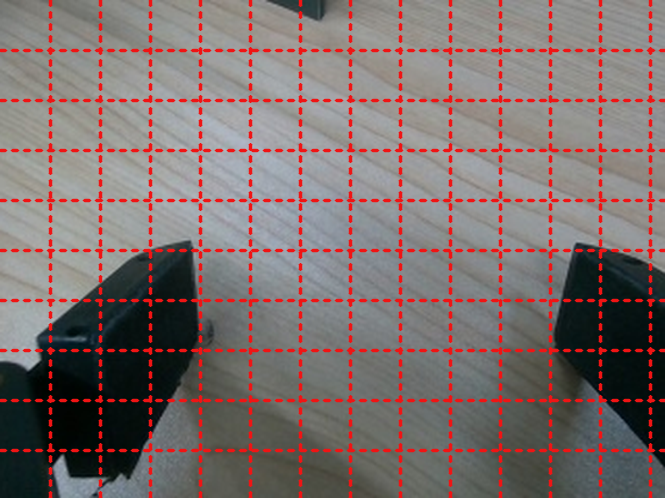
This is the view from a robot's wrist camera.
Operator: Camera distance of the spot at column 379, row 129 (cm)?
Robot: 13.0cm
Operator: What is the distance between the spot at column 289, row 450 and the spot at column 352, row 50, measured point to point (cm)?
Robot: 11.9cm
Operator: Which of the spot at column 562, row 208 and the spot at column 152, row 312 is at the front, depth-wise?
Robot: the spot at column 152, row 312
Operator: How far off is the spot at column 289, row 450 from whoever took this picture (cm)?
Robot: 9.4cm
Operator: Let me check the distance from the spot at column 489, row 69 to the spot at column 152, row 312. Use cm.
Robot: 12.3cm
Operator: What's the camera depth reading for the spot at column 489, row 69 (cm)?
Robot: 14.1cm
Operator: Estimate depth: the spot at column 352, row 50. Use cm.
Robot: 14.5cm
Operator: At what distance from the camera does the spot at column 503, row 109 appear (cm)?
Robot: 13.3cm
